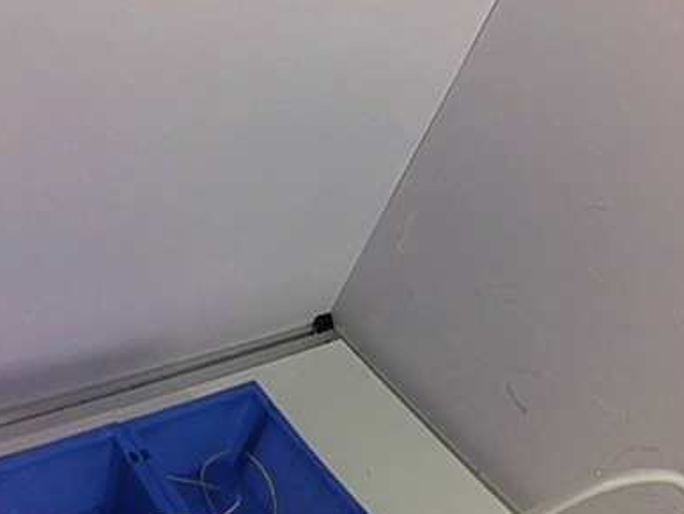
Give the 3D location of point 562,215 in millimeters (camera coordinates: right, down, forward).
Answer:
(257, -49, 674)

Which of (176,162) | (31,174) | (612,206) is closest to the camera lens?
(31,174)

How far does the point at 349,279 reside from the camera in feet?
2.955

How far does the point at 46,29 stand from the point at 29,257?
20.7 cm

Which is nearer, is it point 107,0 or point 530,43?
point 107,0

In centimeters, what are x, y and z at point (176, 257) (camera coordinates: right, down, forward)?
(-17.5, 0.1, 62.3)

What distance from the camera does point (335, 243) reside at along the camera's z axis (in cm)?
81.9

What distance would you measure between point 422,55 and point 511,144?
0.153 meters

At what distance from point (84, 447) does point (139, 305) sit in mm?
212

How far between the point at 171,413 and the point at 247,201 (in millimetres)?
242

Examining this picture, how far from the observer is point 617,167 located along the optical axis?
2.043 ft

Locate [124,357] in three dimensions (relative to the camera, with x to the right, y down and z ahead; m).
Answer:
(-0.253, 0.115, 0.666)

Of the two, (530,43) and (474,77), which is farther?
(474,77)

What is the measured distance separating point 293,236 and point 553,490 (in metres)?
0.469

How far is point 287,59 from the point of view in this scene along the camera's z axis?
1.798 feet

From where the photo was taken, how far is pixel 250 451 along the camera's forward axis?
23.19 inches

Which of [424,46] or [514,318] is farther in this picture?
[514,318]

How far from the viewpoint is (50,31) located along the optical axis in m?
0.376

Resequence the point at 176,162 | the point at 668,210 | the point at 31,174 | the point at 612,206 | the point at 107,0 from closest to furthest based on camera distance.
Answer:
the point at 107,0, the point at 31,174, the point at 176,162, the point at 668,210, the point at 612,206

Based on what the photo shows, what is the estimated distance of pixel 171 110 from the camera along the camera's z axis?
497 millimetres

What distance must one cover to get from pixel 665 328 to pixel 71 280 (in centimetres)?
62.4

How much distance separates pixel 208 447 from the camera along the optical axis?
58.4cm

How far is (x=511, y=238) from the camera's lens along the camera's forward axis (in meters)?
0.721
